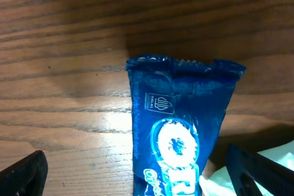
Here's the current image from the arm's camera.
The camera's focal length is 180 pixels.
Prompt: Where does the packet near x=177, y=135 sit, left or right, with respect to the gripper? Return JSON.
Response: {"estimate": "right"}

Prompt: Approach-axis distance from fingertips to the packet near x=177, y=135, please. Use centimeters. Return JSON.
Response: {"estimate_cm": 1.0}

